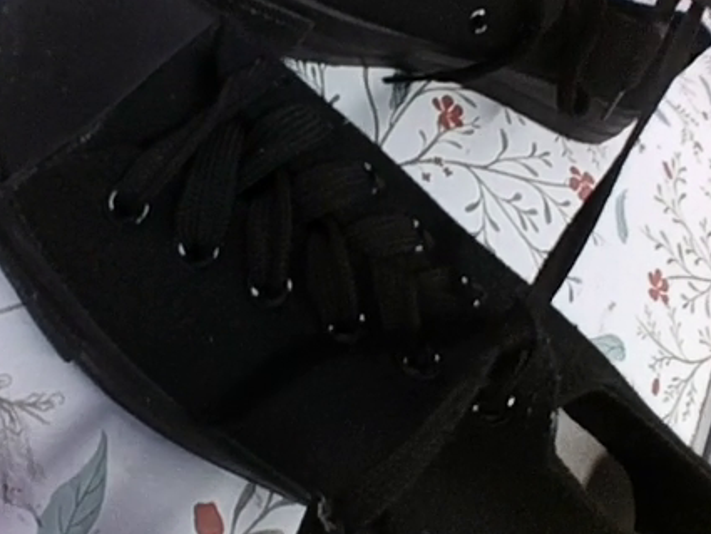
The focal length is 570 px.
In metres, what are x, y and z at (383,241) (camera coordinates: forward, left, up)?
(0.113, -0.006, 0.005)

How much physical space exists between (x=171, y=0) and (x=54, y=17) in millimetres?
28

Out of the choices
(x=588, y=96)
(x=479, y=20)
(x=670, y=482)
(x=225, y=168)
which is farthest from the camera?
(x=588, y=96)

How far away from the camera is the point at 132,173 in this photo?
104 millimetres

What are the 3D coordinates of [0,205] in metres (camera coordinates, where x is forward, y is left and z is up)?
(0.101, 0.073, 0.012)

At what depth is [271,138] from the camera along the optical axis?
0.368 ft

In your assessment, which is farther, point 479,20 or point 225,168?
point 479,20

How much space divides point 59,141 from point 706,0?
192mm

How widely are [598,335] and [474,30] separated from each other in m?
0.126

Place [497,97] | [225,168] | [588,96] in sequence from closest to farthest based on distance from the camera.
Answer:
1. [225,168]
2. [588,96]
3. [497,97]

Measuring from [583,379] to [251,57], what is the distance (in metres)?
0.102

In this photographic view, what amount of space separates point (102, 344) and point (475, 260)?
0.264ft

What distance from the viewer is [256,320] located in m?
0.111

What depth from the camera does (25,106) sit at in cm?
10.2

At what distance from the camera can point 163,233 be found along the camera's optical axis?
10.8 centimetres

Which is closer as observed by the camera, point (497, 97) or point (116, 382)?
point (116, 382)

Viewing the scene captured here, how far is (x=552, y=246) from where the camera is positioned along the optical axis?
216 millimetres

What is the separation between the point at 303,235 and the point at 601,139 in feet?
0.616

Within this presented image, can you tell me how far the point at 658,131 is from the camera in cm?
29.1

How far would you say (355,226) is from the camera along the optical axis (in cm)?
11.2

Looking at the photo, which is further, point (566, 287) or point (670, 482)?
point (566, 287)

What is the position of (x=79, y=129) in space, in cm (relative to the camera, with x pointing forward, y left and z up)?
(10.4, 5.6, 2.7)

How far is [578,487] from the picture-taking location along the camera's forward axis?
0.373 ft
